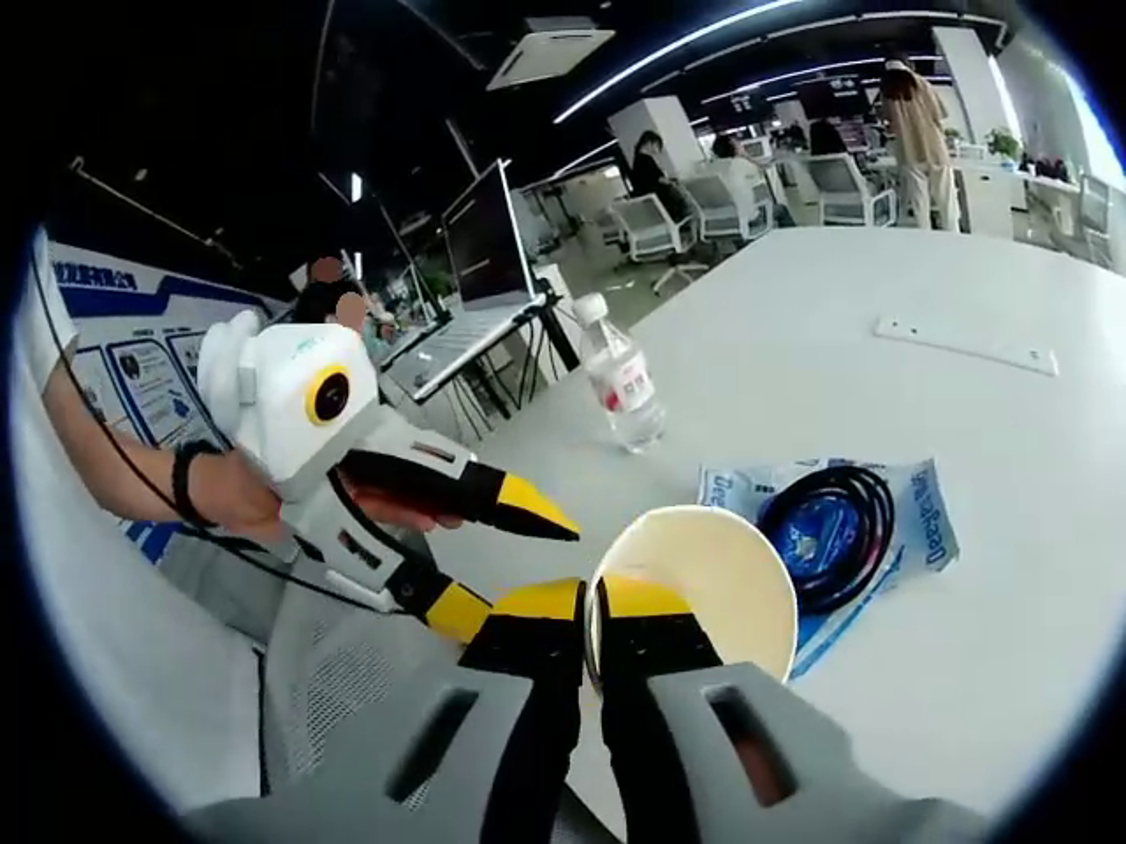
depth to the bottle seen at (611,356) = 33.9 centimetres
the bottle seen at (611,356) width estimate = 5.4 centimetres
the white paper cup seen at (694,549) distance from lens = 11.3 centimetres
